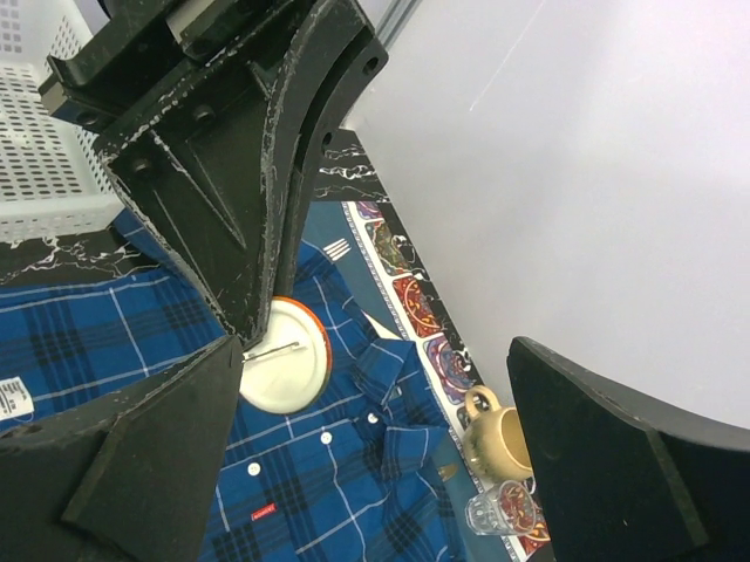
(1) The plaid cloth at (334, 480) left of the gripper?
[A] Yes
[B] No
Solution: A
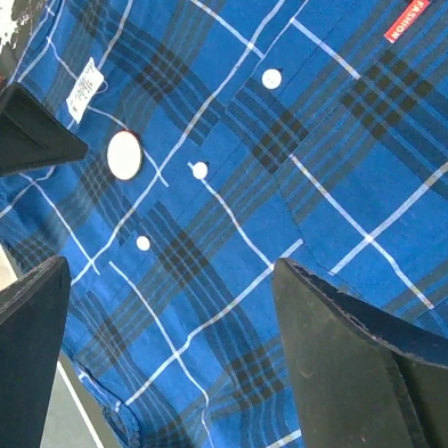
(2) The plaid cloth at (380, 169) left of the gripper?
[A] No
[B] Yes
Solution: A
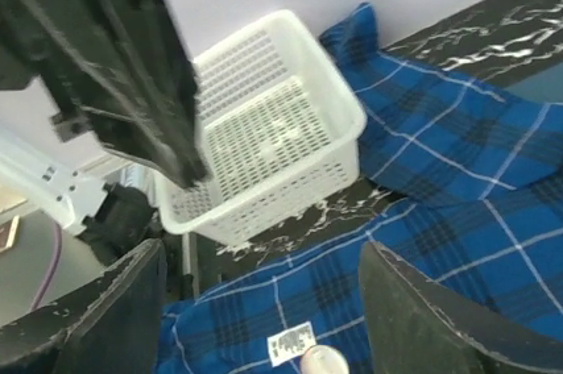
(3) The plaid cloth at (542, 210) left of the gripper?
[A] Yes
[B] No
Solution: B
